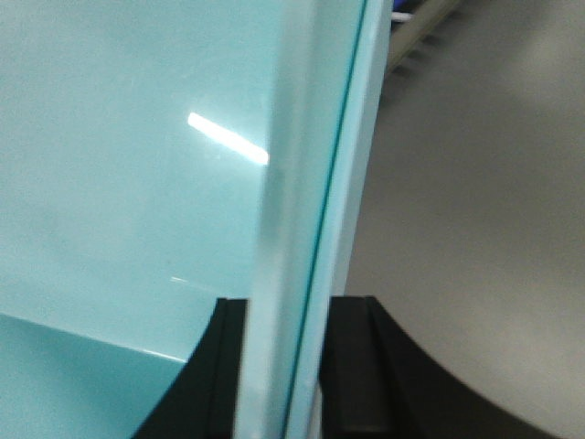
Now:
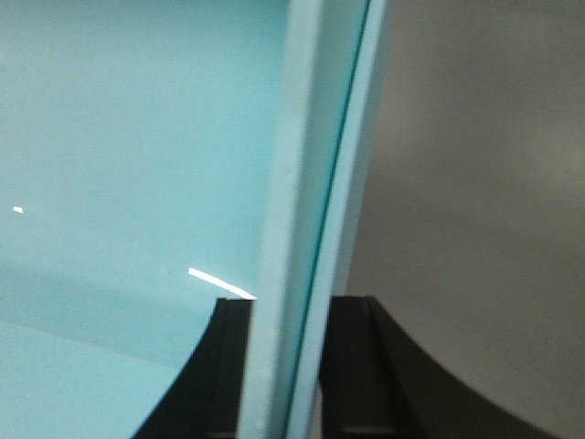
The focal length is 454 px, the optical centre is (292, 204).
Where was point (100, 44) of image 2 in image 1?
[96, 35]
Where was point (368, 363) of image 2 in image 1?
[367, 358]
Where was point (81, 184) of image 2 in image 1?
[79, 177]
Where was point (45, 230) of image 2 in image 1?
[42, 223]
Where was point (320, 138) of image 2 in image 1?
[318, 130]
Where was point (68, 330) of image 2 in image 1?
[66, 324]
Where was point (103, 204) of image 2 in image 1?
[101, 198]
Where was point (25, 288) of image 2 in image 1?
[23, 282]
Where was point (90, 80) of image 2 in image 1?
[86, 72]
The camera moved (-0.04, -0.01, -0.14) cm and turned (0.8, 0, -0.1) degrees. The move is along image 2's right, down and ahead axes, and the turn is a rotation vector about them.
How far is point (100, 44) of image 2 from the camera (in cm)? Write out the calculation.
Same point in image 1: (96, 35)
Lens distortion: small
With the camera's turn undone = (96, 35) rotated by (-0.8, 0, 0.1) degrees = (97, 42)
Shift in x = 97 - 100 = -3 px, too small to triangulate
Depth by eye ~ 19.4 cm
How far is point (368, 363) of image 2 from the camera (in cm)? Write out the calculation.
Same point in image 1: (367, 358)
Lens distortion: small
With the camera's turn undone = (367, 358) rotated by (-0.8, 0, 0.1) degrees = (367, 365)
Shift in y = 365 - 363 = 2 px, too small to triangulate
Depth by eye ~ 8.9 cm
